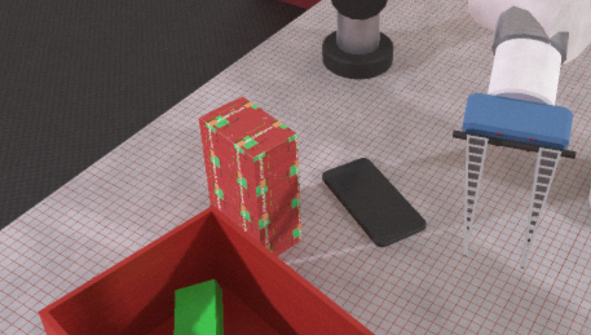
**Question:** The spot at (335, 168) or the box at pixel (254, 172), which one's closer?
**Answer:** The box at pixel (254, 172)

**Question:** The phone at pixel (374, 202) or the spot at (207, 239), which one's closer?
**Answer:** The spot at (207, 239)

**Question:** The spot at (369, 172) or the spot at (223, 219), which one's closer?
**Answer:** The spot at (223, 219)

